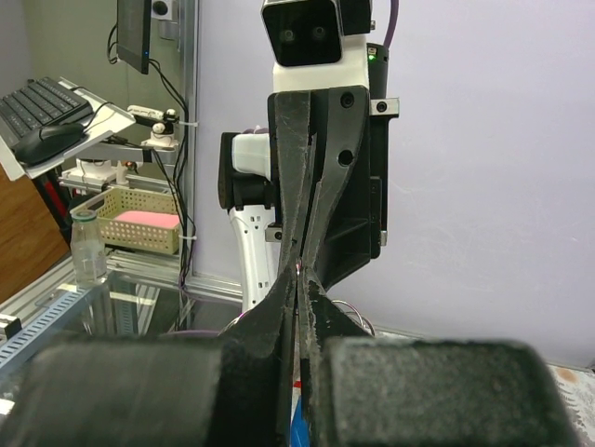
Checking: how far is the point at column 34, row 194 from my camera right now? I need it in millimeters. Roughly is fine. 2111
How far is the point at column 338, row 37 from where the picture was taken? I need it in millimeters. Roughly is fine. 203
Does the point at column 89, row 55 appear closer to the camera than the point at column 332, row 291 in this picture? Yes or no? No.
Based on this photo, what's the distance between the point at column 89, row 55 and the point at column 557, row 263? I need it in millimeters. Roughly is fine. 2561
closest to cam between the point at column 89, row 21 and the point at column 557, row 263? point at column 557, row 263
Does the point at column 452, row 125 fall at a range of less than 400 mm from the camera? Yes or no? No.
